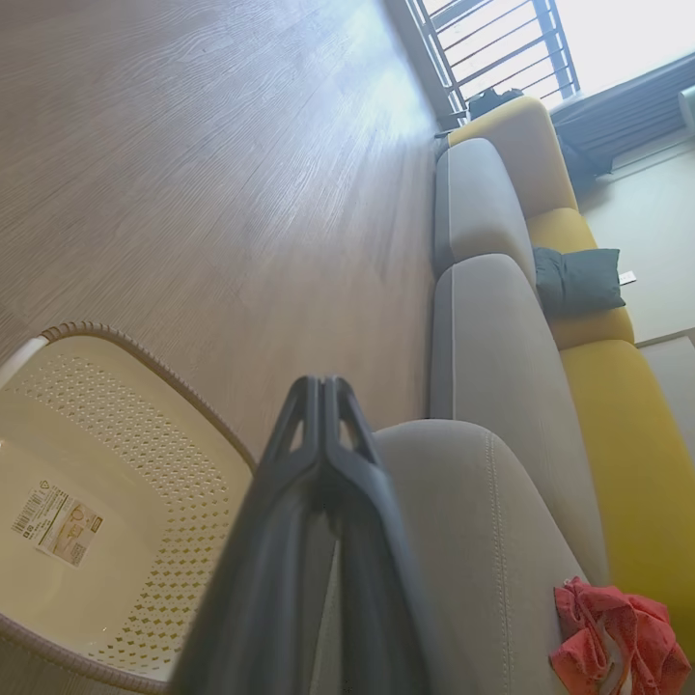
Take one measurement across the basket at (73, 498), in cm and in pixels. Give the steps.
Physical span ≈ 23.6 cm
Edge pixels: (6, 639), (145, 351)
Span in the image = sqrt((145 - 6)^2 + (639 - 351)^2) = 320 px
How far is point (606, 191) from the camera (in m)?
3.06
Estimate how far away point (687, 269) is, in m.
2.29
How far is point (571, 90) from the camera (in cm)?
315.9
